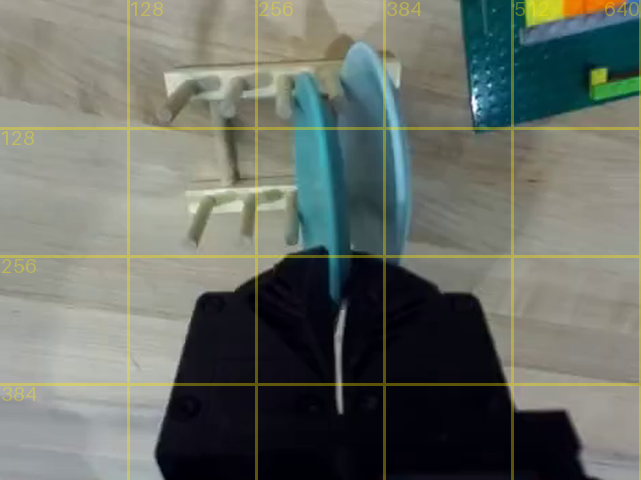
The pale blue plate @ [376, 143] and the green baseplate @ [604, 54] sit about 0.164 meters from each other.
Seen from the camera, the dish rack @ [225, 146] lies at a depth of 0.289 meters.
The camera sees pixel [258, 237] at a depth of 0.328 meters.
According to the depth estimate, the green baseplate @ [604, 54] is 0.275 meters from the camera.
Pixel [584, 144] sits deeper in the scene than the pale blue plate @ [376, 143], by 0.095 meters.
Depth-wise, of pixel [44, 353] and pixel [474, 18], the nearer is pixel [474, 18].
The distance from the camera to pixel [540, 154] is 0.306 meters.
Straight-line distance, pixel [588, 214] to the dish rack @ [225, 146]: 0.237 meters.
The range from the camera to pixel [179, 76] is 0.264 meters.
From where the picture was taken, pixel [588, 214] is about 0.326 meters away.
